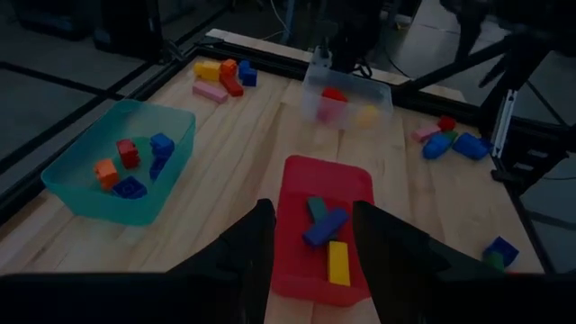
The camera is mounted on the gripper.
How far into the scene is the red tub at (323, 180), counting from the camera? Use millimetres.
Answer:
444 millimetres
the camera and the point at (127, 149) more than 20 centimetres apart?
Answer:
Yep
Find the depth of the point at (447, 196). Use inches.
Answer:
20.3 inches
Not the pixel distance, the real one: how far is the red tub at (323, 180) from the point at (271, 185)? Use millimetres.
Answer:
84 millimetres
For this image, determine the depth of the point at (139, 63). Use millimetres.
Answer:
2290 millimetres
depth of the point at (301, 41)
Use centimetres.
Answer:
303.4 centimetres
